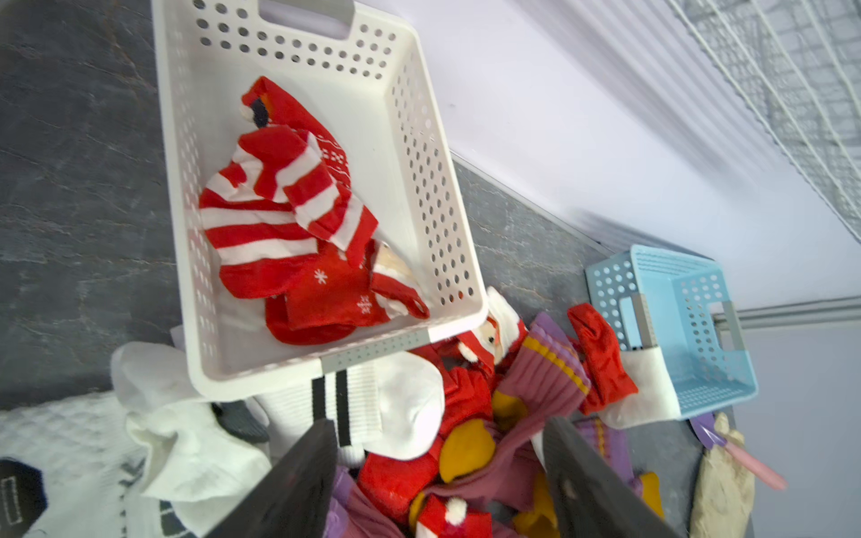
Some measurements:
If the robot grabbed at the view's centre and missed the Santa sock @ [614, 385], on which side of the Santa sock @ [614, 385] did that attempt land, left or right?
Left.
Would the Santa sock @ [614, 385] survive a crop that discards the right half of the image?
No.
